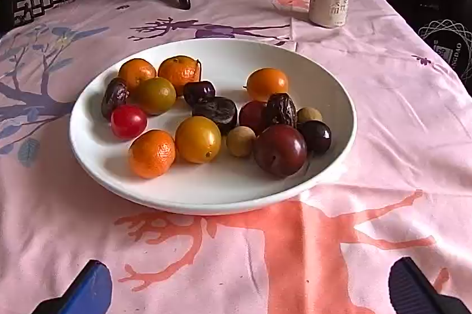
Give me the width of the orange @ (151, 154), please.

3.5 centimetres

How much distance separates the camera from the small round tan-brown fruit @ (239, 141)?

28.0 centimetres

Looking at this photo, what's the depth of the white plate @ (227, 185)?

26.8 centimetres

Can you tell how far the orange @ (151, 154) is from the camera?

25.1 centimetres

